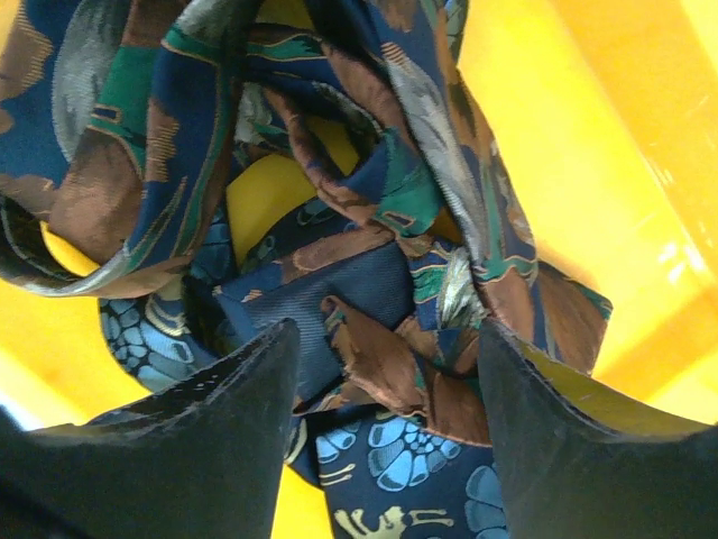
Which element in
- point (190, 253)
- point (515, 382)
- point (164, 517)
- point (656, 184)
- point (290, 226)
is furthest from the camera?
point (656, 184)

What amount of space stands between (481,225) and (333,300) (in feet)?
0.184

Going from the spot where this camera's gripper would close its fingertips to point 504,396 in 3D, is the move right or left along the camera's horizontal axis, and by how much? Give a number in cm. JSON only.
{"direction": "right", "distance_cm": 2.4}

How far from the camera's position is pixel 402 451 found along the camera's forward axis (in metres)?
0.214

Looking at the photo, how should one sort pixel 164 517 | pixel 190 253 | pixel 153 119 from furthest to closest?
pixel 190 253 → pixel 153 119 → pixel 164 517

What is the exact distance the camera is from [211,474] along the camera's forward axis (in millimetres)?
76

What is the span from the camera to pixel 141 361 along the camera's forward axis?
176 millimetres

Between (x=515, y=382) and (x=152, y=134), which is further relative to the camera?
(x=152, y=134)

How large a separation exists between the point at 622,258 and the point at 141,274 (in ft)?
0.681

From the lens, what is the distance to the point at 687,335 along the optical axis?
241 mm

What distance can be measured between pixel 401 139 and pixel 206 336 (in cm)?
10.4

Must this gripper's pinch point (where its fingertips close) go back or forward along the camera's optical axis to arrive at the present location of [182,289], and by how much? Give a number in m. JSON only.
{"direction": "forward", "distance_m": 0.025}

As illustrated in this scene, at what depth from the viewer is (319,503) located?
212 mm

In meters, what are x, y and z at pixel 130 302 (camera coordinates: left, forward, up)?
(0.080, 0.174, -0.012)

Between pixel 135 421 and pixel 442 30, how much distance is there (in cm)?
13.5

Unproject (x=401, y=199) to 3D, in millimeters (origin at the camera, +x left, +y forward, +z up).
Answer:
(-11, 125, 18)

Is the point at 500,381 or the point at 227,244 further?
the point at 227,244

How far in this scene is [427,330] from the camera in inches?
7.41

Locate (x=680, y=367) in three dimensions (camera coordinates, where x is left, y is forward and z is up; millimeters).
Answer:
(-171, 244, -52)

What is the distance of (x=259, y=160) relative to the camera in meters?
0.197

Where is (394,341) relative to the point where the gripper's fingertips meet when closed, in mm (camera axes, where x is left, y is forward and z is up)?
(-5, 34, -9)

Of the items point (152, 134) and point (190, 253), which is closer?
point (152, 134)

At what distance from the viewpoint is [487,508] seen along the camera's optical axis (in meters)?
0.216

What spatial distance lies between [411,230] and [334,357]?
0.063m

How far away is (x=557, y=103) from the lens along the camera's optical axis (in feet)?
0.671

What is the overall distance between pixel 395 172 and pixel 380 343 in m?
0.077

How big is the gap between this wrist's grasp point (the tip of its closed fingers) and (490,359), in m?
0.037
